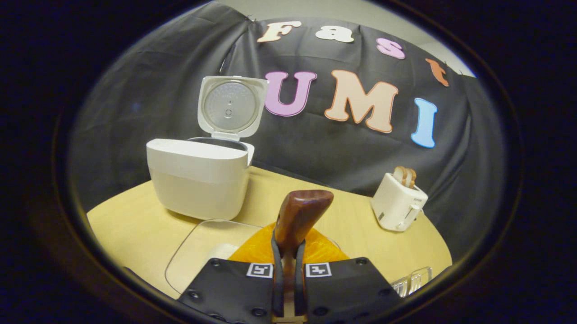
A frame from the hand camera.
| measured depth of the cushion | can't see any cushion |
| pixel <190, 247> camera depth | 19.3 centimeters |
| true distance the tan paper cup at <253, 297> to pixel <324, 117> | not in the image |
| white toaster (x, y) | <399, 202> |
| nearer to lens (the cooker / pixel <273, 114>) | the cooker |
